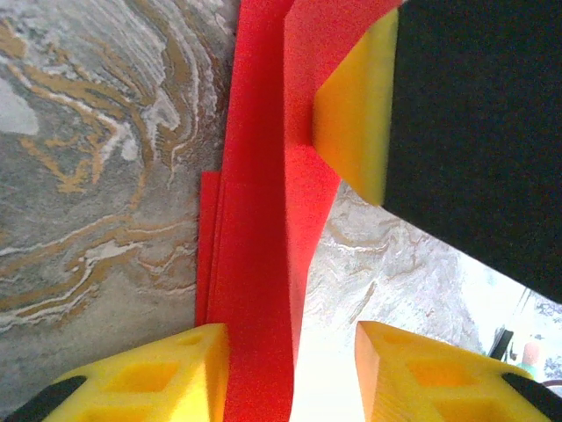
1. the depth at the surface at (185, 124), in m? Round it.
Estimated at 0.08 metres.
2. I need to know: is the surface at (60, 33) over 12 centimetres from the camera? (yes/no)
No.
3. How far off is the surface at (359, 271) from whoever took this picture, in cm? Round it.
Roughly 15 centimetres.
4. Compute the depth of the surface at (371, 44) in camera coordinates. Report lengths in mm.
Its depth is about 62 millimetres.
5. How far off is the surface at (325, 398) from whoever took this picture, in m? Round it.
Around 0.14 metres.
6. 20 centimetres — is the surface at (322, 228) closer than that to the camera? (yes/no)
Yes.
